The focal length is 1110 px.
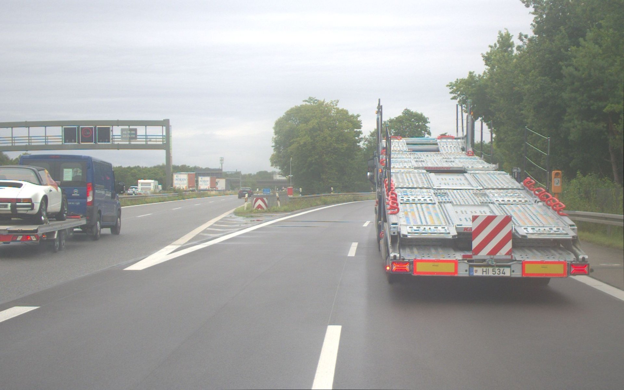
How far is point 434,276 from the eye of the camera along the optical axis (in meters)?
13.4

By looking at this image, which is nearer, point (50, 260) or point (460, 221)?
point (460, 221)

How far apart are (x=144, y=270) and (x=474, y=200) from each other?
20.0 ft

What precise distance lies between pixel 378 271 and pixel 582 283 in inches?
96.0

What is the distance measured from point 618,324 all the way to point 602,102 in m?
36.9

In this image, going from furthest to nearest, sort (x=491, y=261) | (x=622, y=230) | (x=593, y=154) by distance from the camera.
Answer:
(x=593, y=154)
(x=622, y=230)
(x=491, y=261)

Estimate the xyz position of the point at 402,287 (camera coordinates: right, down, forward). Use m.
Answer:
(1.12, 1.16, 13.45)

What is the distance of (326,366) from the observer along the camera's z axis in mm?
9612

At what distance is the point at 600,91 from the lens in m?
49.1

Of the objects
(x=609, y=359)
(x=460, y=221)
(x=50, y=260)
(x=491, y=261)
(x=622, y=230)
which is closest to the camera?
(x=609, y=359)

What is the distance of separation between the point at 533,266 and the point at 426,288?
55.4 inches

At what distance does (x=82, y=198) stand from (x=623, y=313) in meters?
17.2

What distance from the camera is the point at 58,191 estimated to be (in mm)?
24704

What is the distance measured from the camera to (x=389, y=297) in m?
13.4

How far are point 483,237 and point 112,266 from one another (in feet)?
29.7

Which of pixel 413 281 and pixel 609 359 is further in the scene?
pixel 413 281

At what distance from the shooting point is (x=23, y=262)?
21.0 m

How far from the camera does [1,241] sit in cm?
2104

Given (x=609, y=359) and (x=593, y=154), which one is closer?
(x=609, y=359)

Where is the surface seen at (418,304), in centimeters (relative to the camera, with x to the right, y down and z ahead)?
(130, 135, 1340)

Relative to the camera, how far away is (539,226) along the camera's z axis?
14.0 meters

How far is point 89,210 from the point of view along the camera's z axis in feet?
90.7

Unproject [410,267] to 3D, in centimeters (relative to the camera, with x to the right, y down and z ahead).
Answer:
(123, 93, 1360)
